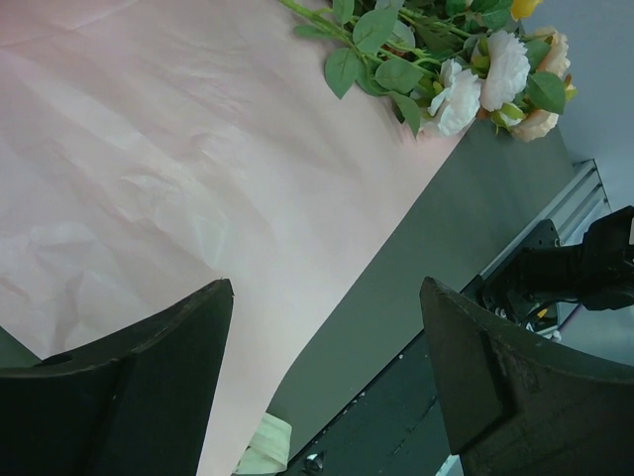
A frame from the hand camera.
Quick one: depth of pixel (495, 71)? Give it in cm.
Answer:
36.0
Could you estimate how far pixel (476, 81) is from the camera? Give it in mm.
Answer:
369
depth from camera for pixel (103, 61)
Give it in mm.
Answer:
245
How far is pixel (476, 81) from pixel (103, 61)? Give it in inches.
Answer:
12.5
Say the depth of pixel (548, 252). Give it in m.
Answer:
0.451
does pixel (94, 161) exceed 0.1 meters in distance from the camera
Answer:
Yes.
